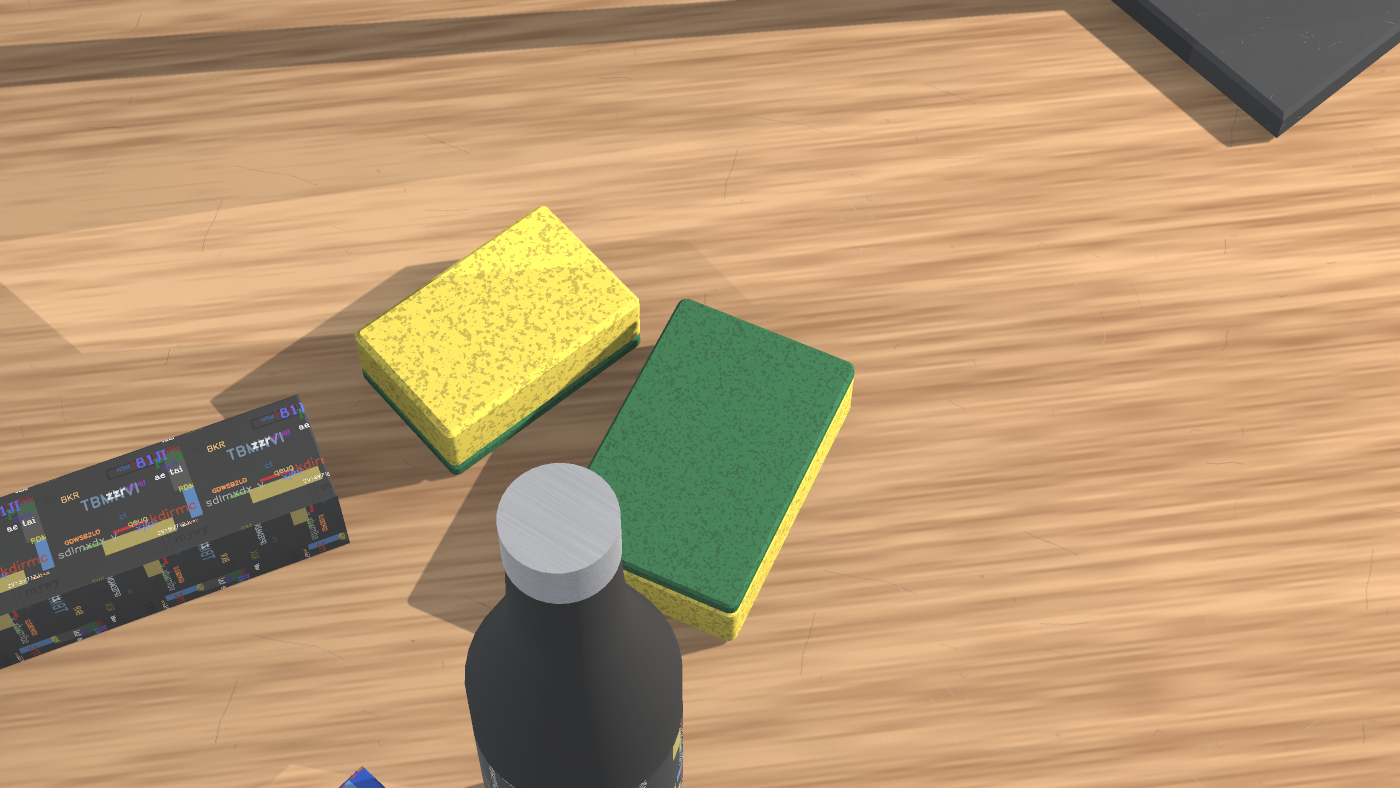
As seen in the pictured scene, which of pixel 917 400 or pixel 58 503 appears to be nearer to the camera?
pixel 58 503

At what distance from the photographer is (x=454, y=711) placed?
802 millimetres

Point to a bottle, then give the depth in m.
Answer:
[572,650], 0.610 m

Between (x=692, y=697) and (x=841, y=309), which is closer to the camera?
(x=692, y=697)

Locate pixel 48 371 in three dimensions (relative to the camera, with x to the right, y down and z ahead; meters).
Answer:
(-0.235, -0.008, 0.867)

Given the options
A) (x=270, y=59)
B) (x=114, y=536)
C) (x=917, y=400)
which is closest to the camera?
(x=114, y=536)

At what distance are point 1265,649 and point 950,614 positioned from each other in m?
0.107

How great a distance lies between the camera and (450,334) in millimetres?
841

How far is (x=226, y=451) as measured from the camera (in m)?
0.809

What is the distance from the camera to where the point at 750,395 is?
0.831 meters

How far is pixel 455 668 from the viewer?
31.89 inches

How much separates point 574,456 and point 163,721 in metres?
0.168

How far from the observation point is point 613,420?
0.826 meters

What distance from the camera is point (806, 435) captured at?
82.3cm

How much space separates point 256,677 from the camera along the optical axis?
80.8 centimetres

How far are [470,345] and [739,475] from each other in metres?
0.106

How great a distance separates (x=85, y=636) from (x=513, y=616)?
0.260 metres

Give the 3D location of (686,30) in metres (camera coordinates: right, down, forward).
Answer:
(-0.005, -0.143, 0.947)
